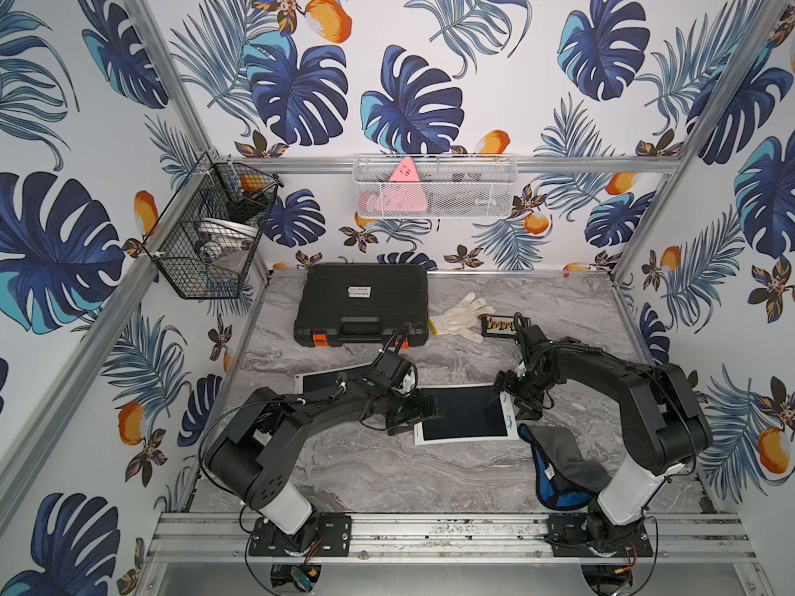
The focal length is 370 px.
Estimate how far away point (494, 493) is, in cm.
81.9
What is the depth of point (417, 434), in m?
0.893
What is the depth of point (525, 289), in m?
1.203
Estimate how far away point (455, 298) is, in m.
1.178
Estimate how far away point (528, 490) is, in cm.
82.3
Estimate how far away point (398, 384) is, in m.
0.758
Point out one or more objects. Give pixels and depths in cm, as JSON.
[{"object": "white knit work glove", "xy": [463, 318], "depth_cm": 112.1}, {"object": "aluminium base rail", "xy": [682, 539], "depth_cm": 77.9}, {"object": "black plastic tool case", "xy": [364, 304], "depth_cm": 107.2}]
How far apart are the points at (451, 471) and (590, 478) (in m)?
0.303
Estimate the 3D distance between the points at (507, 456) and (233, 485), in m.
0.609
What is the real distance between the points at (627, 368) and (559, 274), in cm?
77.7
